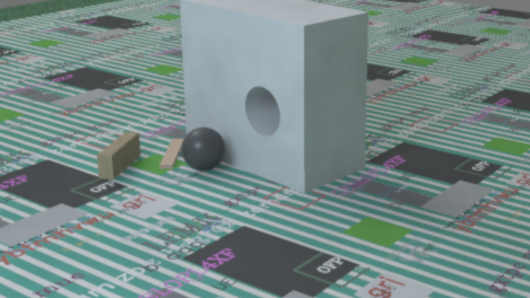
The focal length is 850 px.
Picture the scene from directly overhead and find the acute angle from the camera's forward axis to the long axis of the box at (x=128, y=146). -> 15 degrees
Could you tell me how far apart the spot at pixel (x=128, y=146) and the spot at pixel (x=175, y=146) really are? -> 56 millimeters
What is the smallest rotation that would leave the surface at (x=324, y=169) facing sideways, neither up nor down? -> 0 degrees
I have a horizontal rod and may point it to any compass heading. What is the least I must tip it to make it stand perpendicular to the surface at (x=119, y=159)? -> 1 degree
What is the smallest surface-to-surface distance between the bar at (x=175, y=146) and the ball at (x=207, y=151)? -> 13 millimeters
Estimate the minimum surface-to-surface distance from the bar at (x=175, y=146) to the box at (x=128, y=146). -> 23 millimeters
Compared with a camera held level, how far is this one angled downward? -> 20 degrees
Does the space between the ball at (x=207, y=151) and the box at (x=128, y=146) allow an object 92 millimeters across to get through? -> No
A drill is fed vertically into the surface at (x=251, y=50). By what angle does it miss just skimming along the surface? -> 0 degrees
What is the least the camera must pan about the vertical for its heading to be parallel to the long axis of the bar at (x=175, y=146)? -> 4 degrees
